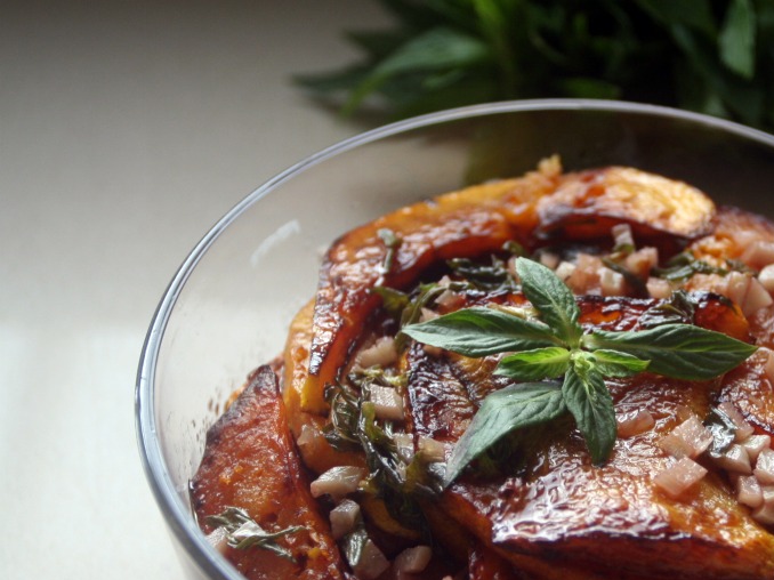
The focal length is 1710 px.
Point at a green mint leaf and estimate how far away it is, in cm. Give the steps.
Pixel: (677, 348)
Endpoints: (583, 339), (755, 351)
Apparent size = sqrt((755 - 583)^2 + (351 - 339)^2) = 172 px
Real size ≈ 3.3 cm
Distance = focal length * real size / apparent size = 1710 * 3.3 / 172 = 32.8 cm
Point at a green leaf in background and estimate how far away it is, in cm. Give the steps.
Pixel: (421, 59)
Endpoints: (349, 93), (482, 40)
Apparent size = sqrt((482 - 349)^2 + (93 - 40)^2) = 143 px
Real size ≈ 4.2 cm
Distance = focal length * real size / apparent size = 1710 * 4.2 / 143 = 50.2 cm
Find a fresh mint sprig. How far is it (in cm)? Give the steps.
Pixel: (564, 361)
Endpoints: (406, 333), (756, 347)
Apparent size = sqrt((756 - 406)^2 + (347 - 333)^2) = 350 px
Real size ≈ 6.6 cm
Distance = focal length * real size / apparent size = 1710 * 6.6 / 350 = 32.2 cm
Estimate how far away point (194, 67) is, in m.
0.54
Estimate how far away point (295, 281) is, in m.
0.40
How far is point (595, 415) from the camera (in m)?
0.31
